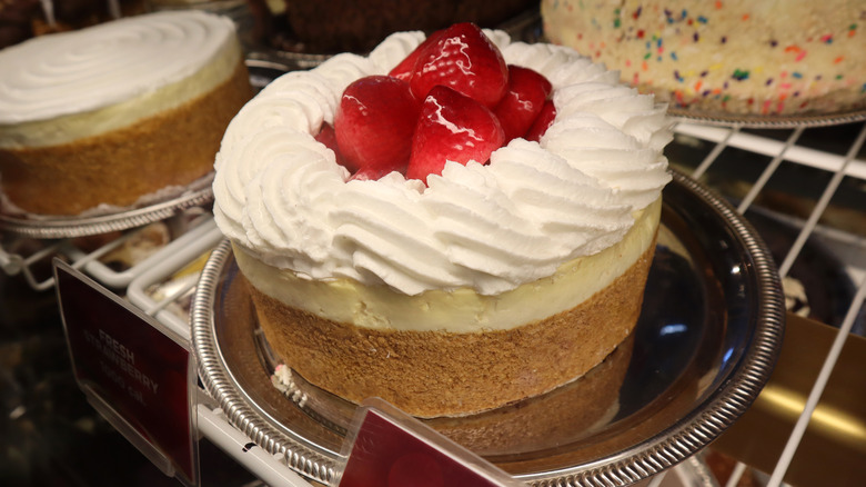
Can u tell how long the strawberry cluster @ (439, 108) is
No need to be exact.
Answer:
Around 107mm long.
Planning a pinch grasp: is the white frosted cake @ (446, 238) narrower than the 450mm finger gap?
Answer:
yes
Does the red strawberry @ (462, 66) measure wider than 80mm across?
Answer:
no
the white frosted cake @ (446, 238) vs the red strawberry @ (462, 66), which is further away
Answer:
I think the red strawberry.
